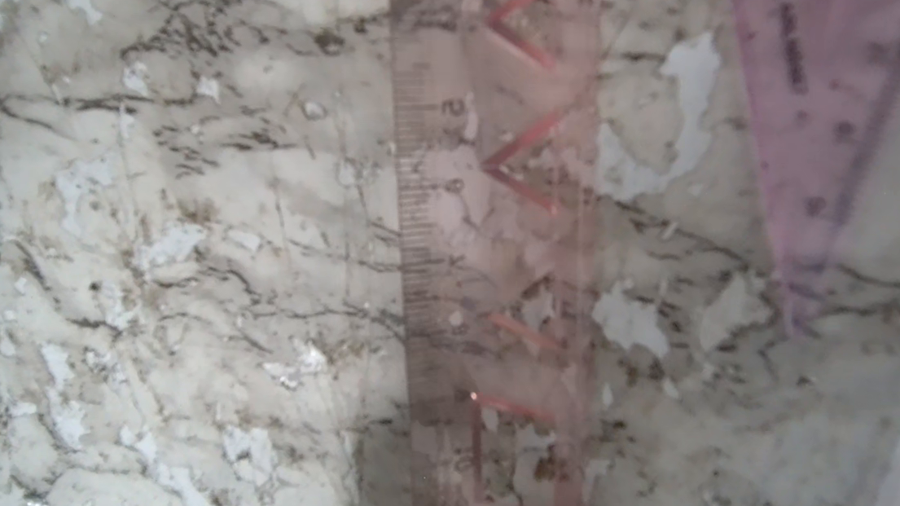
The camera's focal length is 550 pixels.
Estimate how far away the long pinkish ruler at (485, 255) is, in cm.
9.0
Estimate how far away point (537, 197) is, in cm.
8.7
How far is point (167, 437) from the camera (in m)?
0.11
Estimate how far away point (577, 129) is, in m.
0.08
